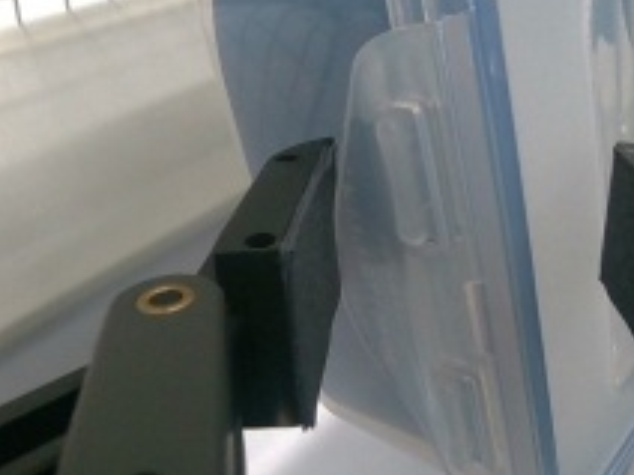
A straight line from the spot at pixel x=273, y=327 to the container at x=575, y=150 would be 3.1 inches long.
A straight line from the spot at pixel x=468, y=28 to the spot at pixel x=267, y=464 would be 8.3 inches long.
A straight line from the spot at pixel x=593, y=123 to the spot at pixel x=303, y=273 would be 3.2 inches long.
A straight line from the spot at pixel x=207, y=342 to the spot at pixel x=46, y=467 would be 0.8 inches long.
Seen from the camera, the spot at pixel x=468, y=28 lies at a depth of 3.5 inches.
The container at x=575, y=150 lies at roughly 5.0 inches from the camera.
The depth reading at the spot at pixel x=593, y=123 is 5.2 inches.
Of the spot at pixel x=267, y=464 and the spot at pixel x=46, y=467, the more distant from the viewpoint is the spot at pixel x=267, y=464.
